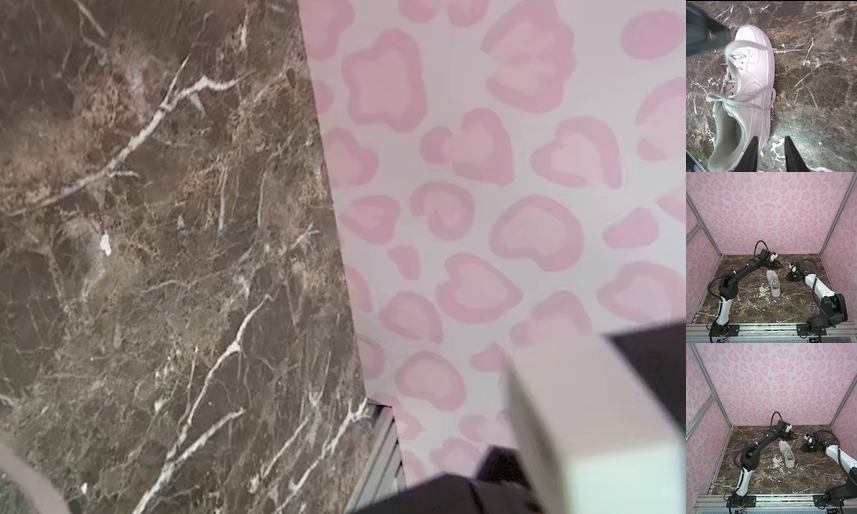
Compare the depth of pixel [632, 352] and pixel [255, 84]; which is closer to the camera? Pixel [632, 352].
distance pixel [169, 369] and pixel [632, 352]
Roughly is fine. 10 inches.
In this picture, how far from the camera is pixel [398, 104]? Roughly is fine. 23 inches.
